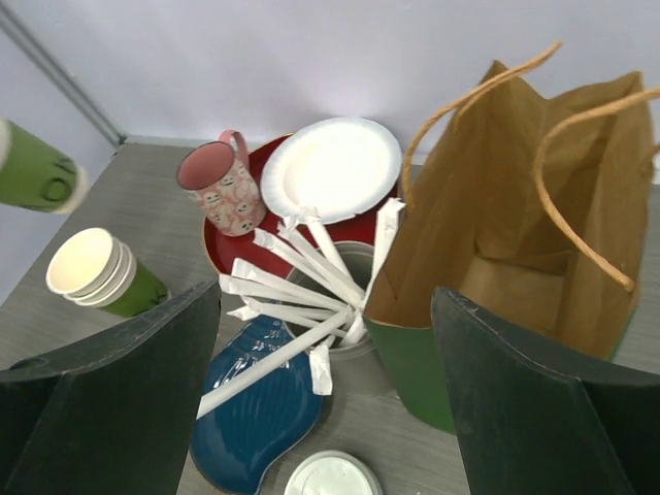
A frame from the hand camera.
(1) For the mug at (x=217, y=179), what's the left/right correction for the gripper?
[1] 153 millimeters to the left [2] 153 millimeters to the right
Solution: 1
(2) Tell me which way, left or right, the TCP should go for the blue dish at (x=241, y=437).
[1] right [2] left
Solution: 2
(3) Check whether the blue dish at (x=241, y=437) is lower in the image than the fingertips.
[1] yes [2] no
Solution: 1
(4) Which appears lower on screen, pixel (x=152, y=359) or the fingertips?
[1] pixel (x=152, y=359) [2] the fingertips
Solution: 1
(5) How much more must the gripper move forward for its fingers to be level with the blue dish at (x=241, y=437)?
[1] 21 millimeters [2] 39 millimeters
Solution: 2
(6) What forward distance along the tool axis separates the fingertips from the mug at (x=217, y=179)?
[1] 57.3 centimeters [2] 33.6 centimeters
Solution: 2
